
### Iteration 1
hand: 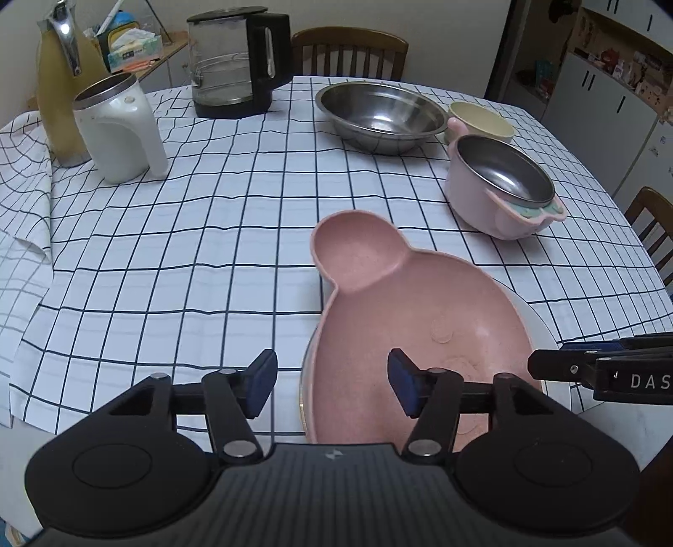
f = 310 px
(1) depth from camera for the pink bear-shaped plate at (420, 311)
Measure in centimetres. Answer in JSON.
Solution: {"value_cm": 21.2}
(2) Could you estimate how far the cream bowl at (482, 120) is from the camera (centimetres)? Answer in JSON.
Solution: {"value_cm": 43.8}
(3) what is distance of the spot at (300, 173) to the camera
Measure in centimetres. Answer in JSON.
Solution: {"value_cm": 35.8}

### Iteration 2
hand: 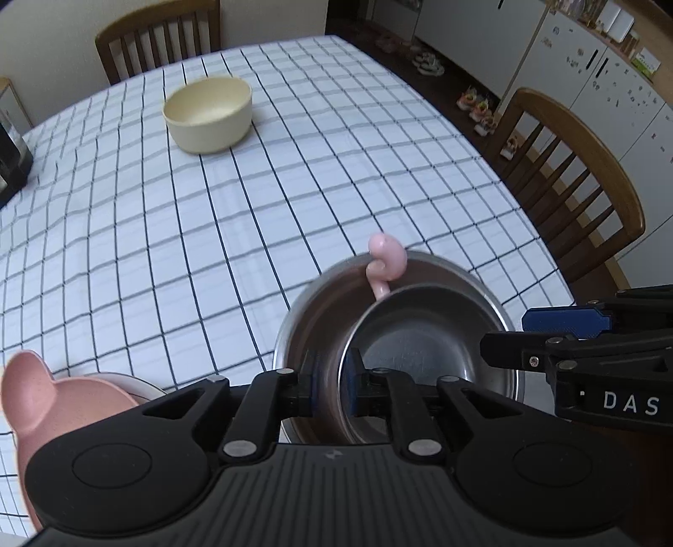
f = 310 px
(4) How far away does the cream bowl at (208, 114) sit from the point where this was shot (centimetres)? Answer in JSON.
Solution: {"value_cm": 36.6}
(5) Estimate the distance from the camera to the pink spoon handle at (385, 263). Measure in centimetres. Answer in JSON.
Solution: {"value_cm": 19.2}
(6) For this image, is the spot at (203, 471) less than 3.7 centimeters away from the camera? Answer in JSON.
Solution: {"value": false}
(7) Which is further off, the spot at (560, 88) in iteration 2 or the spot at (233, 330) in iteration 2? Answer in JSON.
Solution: {"value": "spot at (560, 88) in iteration 2"}
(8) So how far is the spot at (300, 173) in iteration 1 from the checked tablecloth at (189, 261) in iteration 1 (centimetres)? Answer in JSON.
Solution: {"value_cm": 16.8}
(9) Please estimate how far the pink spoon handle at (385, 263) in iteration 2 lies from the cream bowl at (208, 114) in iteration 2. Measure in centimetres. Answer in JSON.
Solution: {"value_cm": 34.5}
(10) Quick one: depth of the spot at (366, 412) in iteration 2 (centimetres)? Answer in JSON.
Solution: {"value_cm": 9.7}
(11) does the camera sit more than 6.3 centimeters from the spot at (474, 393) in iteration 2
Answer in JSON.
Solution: {"value": true}
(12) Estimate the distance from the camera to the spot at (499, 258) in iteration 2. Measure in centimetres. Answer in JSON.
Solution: {"value_cm": 32.0}
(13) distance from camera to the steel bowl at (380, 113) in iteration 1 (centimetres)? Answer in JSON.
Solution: {"value_cm": 45.3}
